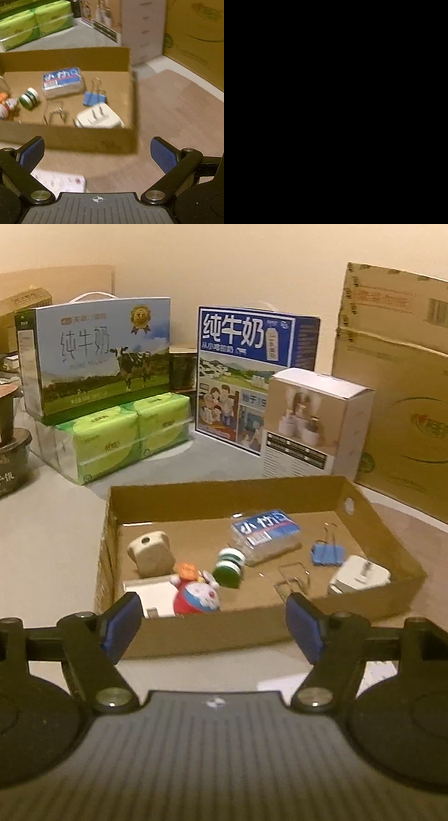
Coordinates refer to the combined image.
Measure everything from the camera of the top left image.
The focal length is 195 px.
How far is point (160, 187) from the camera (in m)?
0.062
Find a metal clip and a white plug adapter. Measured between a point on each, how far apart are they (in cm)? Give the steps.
Metal clip: pixel (53, 112), depth ~ 35.7 cm
White plug adapter: pixel (99, 119), depth ~ 29.3 cm
Difference across the image ~ 8.7 cm
Depth difference = 35.7 - 29.3 = 6.4 cm
Straight-line distance = sqrt(difference across the image**2 + depth difference**2) = sqrt(8.7**2 + 6.4**2) = 10.8 cm
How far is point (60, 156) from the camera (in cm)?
28.6
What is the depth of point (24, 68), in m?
0.456
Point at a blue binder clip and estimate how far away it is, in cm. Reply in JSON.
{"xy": [94, 98], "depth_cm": 35.3}
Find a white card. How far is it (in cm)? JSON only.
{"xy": [58, 180], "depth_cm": 24.4}
